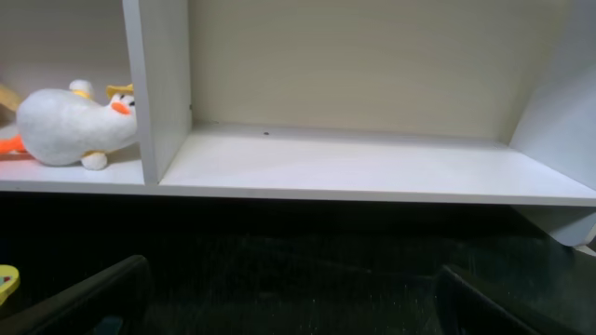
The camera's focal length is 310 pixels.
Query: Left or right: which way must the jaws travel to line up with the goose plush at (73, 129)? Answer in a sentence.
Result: Relative to the gripper, the goose plush at (73, 129) is on the left.
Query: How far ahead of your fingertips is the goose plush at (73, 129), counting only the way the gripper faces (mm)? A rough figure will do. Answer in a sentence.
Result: Moving straight along its axis, the tool tip reaches the level of the goose plush at (73, 129) after 194 mm.
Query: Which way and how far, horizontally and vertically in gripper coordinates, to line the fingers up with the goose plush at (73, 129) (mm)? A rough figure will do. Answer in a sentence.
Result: The sideways and vertical offset from the gripper's axis to the goose plush at (73, 129) is 216 mm to the left and 28 mm down.
